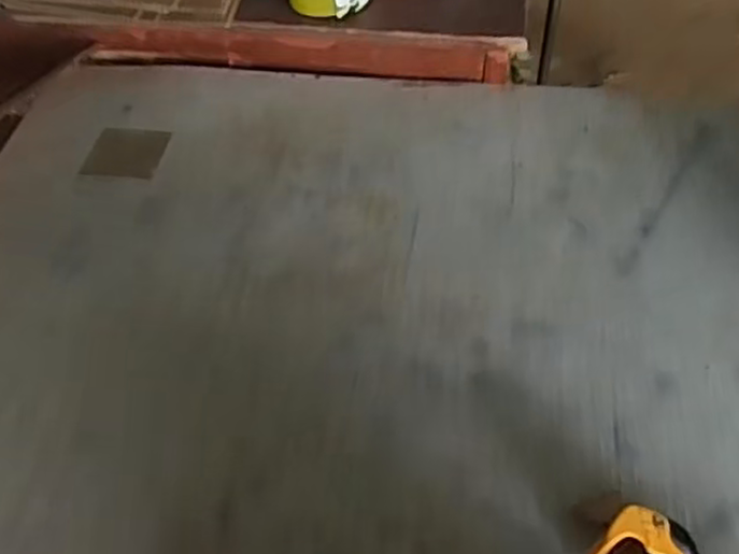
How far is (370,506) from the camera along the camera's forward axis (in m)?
0.61

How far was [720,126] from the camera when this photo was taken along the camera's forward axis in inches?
36.26

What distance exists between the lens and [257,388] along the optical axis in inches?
27.20

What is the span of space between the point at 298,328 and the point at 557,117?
434 mm

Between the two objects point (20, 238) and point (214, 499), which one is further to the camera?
point (20, 238)

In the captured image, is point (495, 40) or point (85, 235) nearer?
point (85, 235)

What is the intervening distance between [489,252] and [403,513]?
30.5 cm

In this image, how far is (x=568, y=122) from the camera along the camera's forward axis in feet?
3.04

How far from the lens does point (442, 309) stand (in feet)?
2.46

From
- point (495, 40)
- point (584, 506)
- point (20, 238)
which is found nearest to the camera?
point (584, 506)

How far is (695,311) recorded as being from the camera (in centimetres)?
74.0

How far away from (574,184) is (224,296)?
16.12 inches

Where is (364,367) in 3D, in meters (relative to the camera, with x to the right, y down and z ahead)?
(-0.005, 0.084, 0.699)

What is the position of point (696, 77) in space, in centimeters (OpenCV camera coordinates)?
(93.2, -56.9, 219.6)

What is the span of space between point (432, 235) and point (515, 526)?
12.87 inches

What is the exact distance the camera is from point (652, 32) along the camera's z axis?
232.6cm

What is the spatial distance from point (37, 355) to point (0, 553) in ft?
0.63

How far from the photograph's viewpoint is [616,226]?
0.81 m

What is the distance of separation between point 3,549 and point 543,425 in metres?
0.45

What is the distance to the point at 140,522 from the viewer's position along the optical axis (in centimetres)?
61.0

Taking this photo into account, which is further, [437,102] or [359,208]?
[437,102]

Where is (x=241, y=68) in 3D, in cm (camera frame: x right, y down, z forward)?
(-17.4, -28.3, 101.1)

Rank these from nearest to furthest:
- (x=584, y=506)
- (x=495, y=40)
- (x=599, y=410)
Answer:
(x=584, y=506)
(x=599, y=410)
(x=495, y=40)
